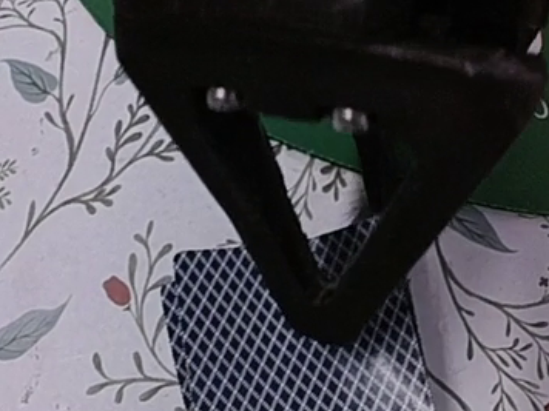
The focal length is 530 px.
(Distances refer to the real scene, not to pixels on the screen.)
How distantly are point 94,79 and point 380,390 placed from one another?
0.495 ft

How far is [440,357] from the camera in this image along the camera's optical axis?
0.153 m

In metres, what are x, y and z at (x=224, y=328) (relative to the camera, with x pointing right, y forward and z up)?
(-0.013, 0.132, -0.031)

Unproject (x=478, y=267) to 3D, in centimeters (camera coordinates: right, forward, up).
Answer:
(6.8, 16.6, -2.0)

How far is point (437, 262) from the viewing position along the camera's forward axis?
166mm

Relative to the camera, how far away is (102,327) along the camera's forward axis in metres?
0.153

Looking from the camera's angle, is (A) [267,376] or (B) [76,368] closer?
(A) [267,376]

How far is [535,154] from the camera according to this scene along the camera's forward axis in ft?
0.603

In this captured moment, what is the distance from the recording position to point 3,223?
166 millimetres

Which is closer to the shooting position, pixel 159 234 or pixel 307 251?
pixel 307 251

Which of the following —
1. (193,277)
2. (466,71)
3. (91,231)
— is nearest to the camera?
(466,71)

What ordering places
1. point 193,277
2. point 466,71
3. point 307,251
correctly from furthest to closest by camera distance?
point 193,277 > point 307,251 > point 466,71

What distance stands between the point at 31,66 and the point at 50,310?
101 millimetres

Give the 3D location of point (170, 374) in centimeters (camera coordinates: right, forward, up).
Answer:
(-3.2, 14.8, -4.9)

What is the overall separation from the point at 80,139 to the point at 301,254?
0.108 m

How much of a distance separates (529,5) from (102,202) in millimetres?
140

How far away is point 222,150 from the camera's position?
0.093 meters

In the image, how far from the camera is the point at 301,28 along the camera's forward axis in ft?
0.226

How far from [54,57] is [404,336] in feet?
0.553

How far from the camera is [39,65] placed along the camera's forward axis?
19.5 centimetres

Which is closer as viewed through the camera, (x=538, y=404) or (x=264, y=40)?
(x=264, y=40)

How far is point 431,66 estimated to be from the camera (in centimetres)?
6.4

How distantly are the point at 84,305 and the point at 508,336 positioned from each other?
5.38 inches
